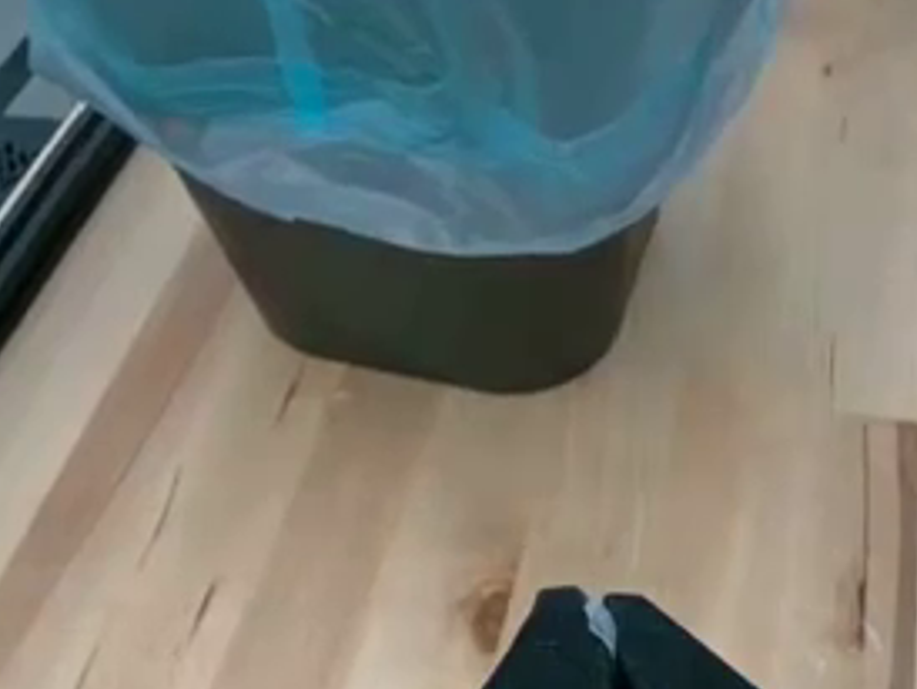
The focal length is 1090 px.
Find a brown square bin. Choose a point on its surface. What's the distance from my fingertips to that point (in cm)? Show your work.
Where the fingertips would meet: at (618, 652), depth ≈ 11.0 cm
Brown square bin: at (413, 302), depth ≈ 37.8 cm
Forward = object depth − fingertip depth = 37.8 − 11.0 = 26.8 cm
Right of the fingertips ≈ -4.6 cm
Down from the fingertips ≈ -7.5 cm
Straight-line distance = √(forward² + right² + down²) = √(26.8² + (-4.6)² + (-7.5)²) = 28.2 cm
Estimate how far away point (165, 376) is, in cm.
43.0
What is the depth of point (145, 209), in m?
0.49
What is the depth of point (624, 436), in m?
0.40
